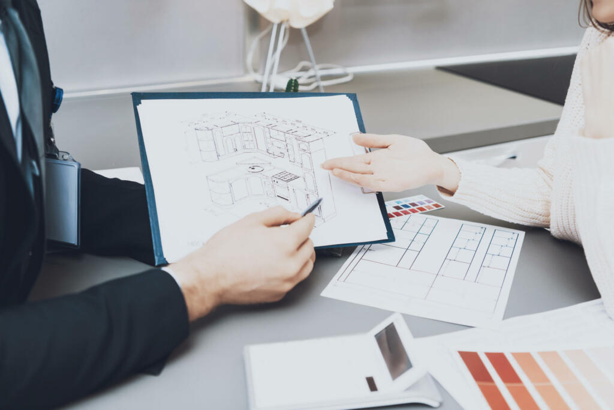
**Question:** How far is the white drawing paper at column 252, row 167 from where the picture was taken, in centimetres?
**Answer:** 98.1

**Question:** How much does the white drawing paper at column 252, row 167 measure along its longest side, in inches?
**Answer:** 11.7

